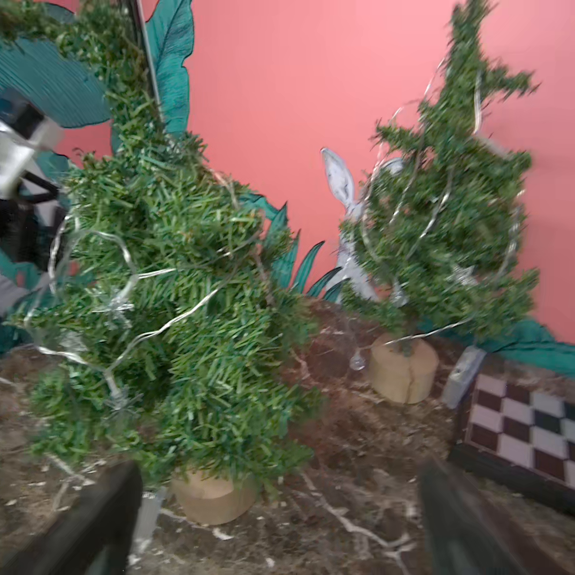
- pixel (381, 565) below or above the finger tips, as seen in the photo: Below.
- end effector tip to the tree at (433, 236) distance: 32cm.
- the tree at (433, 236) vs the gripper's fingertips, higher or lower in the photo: Higher.
